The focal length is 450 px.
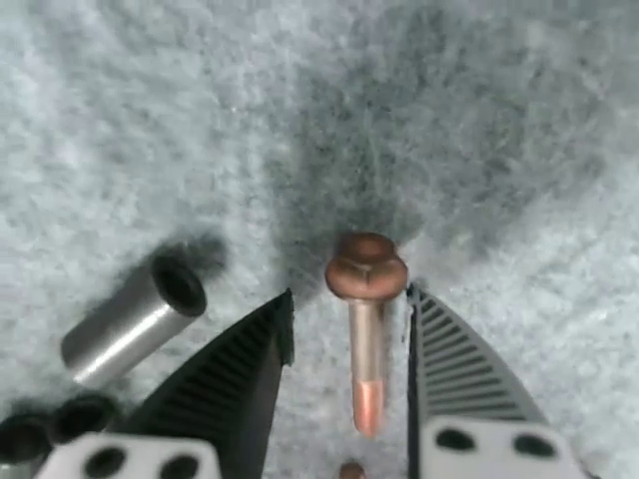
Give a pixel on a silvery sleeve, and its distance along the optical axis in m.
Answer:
(131, 318), 0.104 m

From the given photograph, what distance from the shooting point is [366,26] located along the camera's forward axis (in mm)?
95

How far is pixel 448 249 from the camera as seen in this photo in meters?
0.124

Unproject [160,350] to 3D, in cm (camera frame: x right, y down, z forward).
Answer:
(-4.6, 3.2, 13.0)

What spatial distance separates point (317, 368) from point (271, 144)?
0.073 meters

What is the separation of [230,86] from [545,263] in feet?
0.324

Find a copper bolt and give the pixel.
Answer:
(366, 328)

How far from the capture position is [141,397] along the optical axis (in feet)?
0.455

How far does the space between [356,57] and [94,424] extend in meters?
0.123

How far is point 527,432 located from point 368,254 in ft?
0.165

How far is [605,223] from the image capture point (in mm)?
125

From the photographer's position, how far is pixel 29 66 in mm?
93

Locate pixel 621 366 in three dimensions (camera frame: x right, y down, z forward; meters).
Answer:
(0.104, 0.044, 0.155)

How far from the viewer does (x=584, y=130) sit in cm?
11.2

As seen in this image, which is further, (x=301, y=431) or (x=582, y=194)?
(x=301, y=431)

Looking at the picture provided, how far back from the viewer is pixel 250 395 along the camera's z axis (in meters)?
0.094

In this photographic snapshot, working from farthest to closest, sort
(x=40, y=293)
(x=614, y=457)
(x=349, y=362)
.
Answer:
(x=614, y=457)
(x=349, y=362)
(x=40, y=293)

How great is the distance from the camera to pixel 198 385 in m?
0.095

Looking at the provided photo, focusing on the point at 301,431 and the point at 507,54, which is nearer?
the point at 507,54
